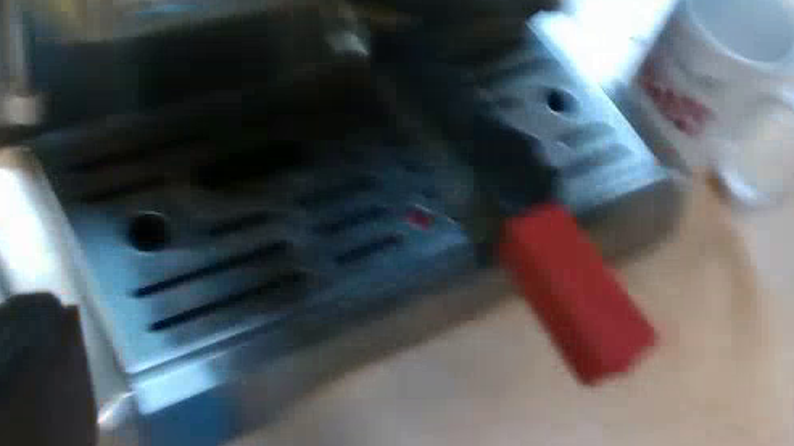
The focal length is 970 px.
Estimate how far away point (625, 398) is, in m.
0.47
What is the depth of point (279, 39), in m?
0.43
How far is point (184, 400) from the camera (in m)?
0.35
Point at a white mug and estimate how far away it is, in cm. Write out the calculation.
Location: (723, 58)
Edges: (697, 166), (785, 3)
Size in the image = √((785 - 697)² + (166 - 3)²) = 185 px
Actual size ≈ 10.5 cm
Depth = focal length × actual size / size in the image = 970 × 10.5 / 185 = 55.1 cm
